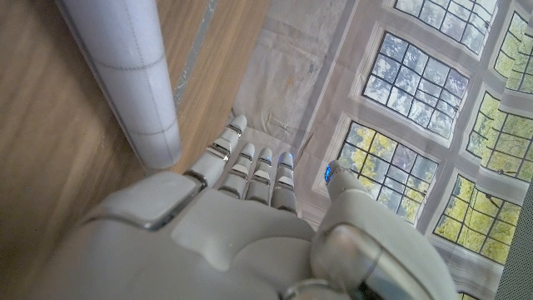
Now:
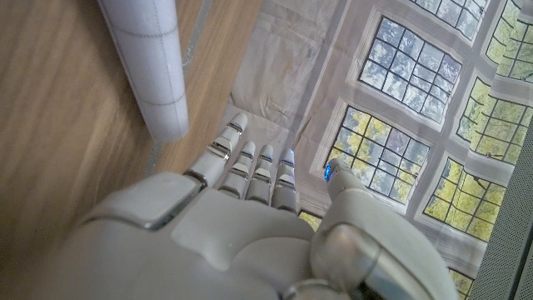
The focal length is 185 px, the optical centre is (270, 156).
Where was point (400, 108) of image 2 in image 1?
[405, 123]
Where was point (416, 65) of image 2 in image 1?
[421, 80]
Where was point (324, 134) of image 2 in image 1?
[327, 150]
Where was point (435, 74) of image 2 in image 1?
[442, 89]
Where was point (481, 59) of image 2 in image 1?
[490, 73]
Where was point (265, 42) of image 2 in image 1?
[267, 58]
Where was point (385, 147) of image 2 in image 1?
[391, 163]
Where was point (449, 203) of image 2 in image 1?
[461, 223]
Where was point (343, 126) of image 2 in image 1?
[347, 142]
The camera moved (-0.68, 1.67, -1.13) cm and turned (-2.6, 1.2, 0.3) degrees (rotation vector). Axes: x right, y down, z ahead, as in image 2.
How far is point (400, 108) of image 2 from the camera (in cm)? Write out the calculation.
In image 1: (405, 123)
Lens distortion: small
Corrected for the turn = (405, 123) rotated by (2.6, -1.2, -0.3) degrees = (400, 114)
Parallax in y = 114 - 108 = 6 px, too small to triangulate
Depth by eye ≈ 49.8 cm
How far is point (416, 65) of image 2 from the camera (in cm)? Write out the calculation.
In image 1: (421, 80)
Lens distortion: small, but non-square pixels can throw off triangulation
Depth by eye ≈ 49.6 cm
